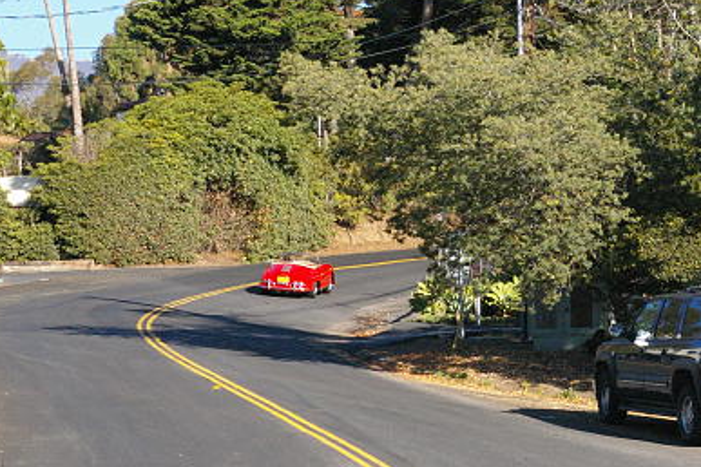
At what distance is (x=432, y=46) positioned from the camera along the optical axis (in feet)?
88.9

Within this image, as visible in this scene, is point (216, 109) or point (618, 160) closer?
point (618, 160)

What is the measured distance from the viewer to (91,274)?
51.1 meters

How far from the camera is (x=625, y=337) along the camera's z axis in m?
18.3

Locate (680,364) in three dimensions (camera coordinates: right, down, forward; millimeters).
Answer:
(4322, 1721, 16428)

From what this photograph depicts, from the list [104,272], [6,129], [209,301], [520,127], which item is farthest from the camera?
[6,129]

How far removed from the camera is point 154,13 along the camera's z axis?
6263cm

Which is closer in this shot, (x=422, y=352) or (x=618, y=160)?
(x=618, y=160)

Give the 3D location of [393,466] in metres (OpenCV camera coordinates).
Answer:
(0.47, 2.53, 13.61)

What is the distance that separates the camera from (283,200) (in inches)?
2343

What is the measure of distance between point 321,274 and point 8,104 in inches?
1139

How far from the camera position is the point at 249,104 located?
193 feet

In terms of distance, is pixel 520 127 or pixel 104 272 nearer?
pixel 520 127

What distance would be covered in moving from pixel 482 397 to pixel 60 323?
51.0 feet

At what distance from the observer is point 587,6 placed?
30.8 meters

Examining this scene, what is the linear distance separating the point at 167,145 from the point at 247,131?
12.9ft

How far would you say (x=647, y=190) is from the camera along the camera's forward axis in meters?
24.2

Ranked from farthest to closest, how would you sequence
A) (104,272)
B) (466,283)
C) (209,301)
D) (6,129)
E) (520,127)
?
(6,129), (104,272), (209,301), (466,283), (520,127)

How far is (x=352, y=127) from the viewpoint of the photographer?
1082 inches

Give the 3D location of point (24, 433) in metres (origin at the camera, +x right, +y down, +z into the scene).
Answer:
(-4.39, 2.70, 16.81)

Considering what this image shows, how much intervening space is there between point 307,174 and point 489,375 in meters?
35.7

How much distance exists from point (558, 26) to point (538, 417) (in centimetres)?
1881

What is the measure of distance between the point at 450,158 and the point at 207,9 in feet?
127
